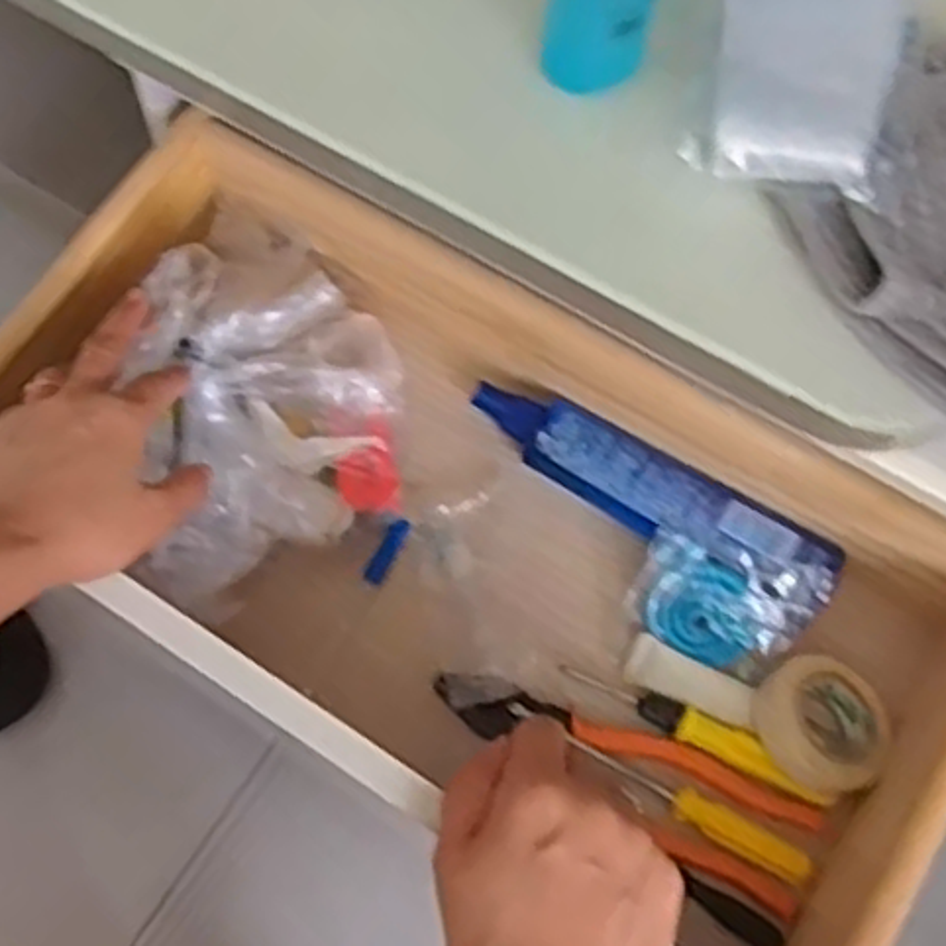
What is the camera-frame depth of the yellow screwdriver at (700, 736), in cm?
57.5
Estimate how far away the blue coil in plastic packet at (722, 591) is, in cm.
58.2
